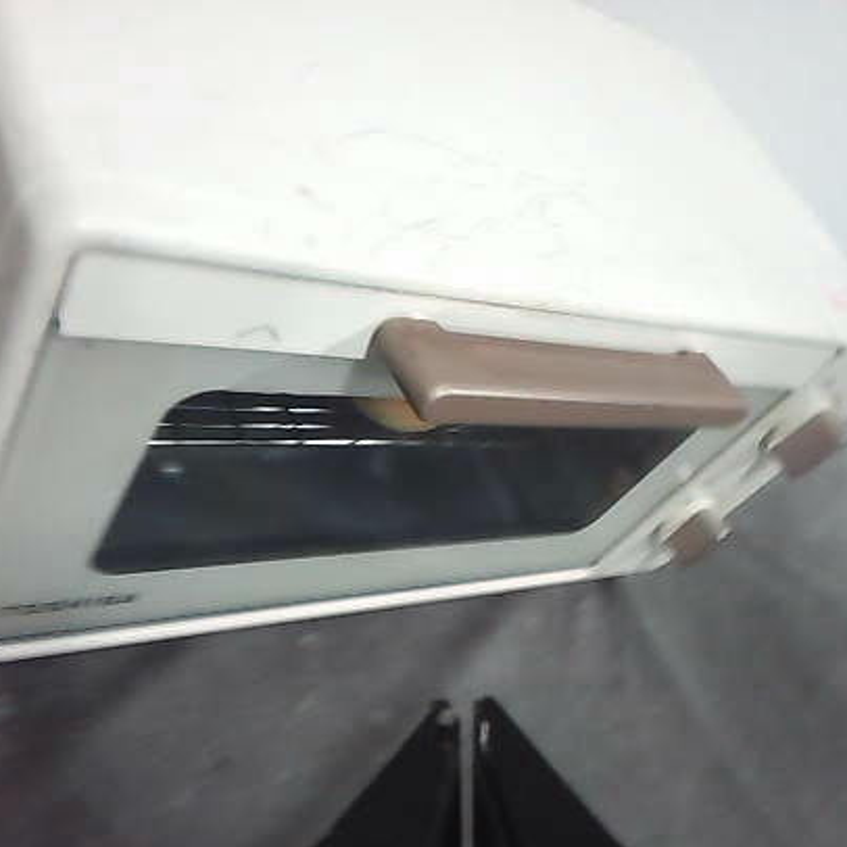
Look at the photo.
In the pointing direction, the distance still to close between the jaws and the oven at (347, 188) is 13 cm.
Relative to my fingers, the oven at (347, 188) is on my left.
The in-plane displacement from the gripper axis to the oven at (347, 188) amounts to 3 cm to the left and 6 cm up.
